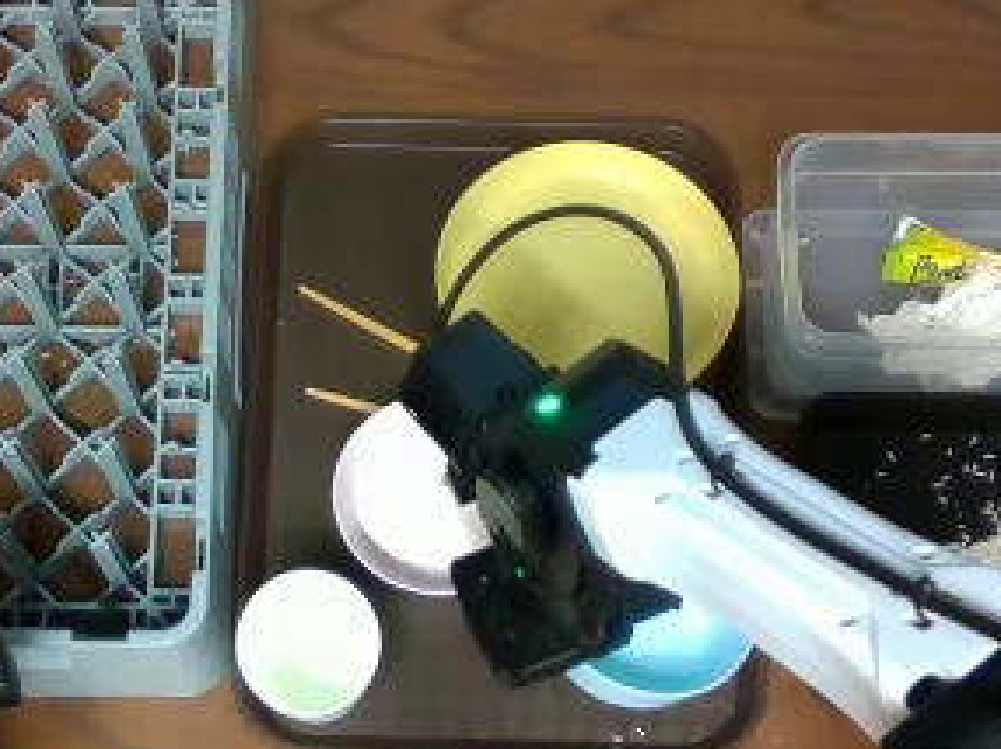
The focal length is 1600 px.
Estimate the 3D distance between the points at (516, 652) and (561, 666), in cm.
2.7
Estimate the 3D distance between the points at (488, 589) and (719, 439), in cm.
22.9
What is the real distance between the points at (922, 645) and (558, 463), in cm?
16.6
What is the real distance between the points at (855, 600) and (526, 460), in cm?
15.7
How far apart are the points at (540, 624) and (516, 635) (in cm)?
1.5
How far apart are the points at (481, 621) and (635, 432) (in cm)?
20.7
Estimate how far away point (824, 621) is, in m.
0.510
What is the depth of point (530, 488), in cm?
63.3
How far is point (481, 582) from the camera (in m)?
0.797
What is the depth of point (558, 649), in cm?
77.9
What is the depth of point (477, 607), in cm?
79.1
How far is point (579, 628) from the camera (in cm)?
76.9
